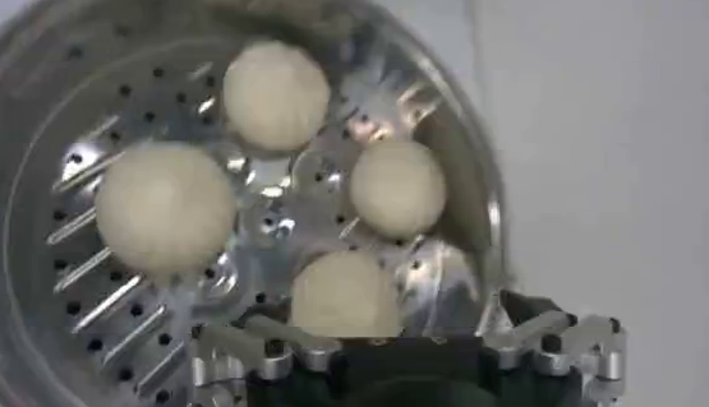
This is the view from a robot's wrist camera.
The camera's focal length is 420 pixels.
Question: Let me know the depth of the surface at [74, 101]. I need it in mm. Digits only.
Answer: 264

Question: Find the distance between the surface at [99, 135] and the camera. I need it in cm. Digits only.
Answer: 26.4

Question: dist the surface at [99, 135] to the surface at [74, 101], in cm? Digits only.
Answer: 2.5

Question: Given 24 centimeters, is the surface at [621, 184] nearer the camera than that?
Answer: nope

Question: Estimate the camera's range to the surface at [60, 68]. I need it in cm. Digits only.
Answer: 24.8

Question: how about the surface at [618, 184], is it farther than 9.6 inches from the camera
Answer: yep

